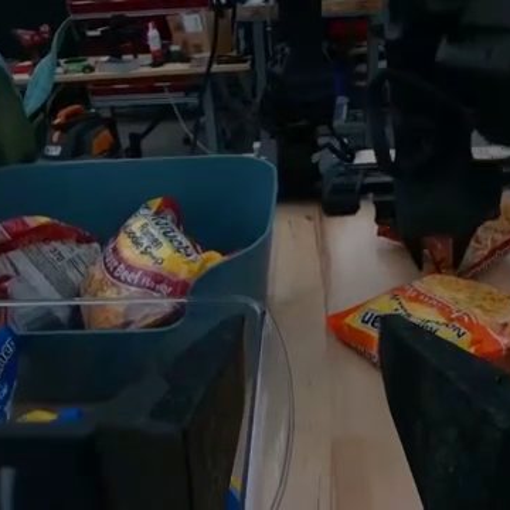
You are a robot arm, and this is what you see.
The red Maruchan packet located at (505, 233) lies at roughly 16.6 inches from the camera.
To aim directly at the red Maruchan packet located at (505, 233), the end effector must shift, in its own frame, down.
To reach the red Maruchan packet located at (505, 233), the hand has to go right.
